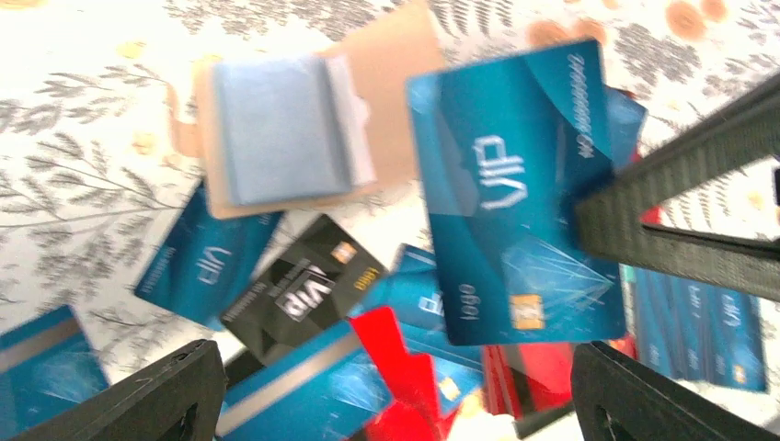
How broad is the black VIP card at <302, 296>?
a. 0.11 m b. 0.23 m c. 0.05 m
c. 0.05 m
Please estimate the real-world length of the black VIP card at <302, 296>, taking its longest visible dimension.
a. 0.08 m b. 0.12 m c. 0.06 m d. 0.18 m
a. 0.08 m
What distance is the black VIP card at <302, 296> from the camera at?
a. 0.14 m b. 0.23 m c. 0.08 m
b. 0.23 m
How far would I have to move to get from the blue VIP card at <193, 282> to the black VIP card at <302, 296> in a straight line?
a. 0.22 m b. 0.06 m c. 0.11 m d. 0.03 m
b. 0.06 m
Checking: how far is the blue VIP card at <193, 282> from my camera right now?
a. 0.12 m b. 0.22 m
b. 0.22 m
